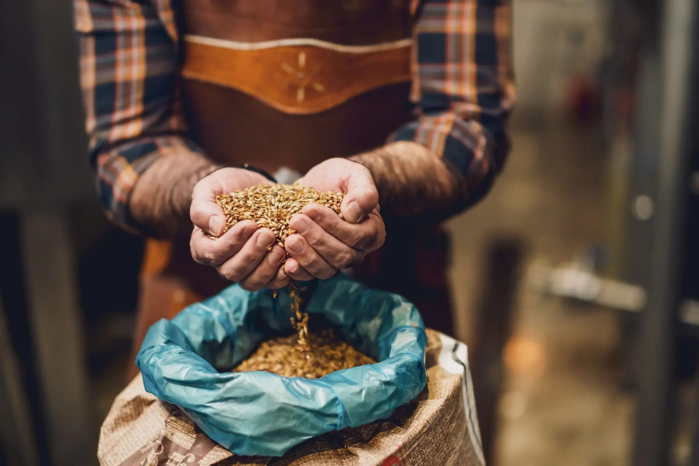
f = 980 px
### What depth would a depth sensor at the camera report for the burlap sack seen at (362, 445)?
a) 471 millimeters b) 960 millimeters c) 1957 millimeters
b

